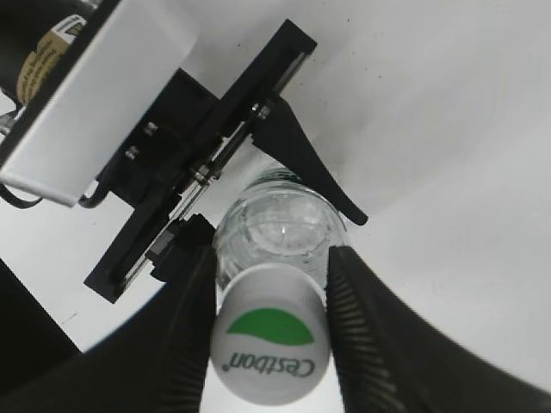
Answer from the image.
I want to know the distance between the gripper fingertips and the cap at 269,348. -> About 2.0 centimeters.
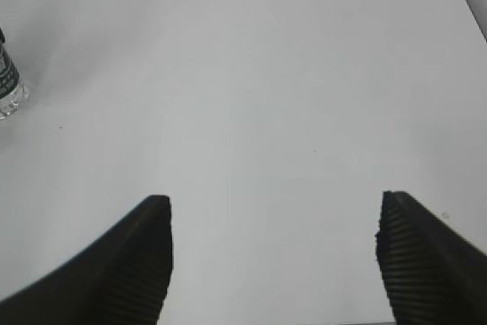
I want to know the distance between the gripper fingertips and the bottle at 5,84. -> About 40.4 centimeters.
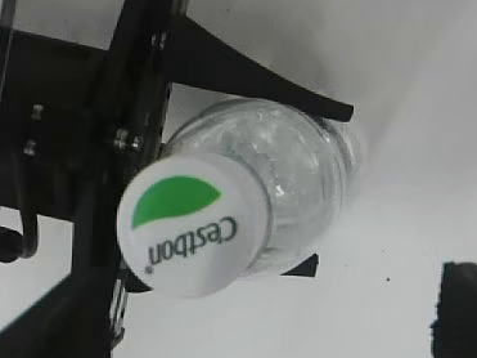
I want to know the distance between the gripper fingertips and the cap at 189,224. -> About 3.4 centimeters.
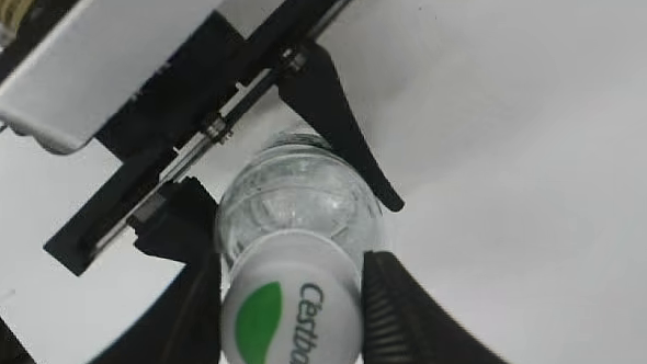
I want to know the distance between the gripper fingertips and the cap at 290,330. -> About 0.9 centimeters.
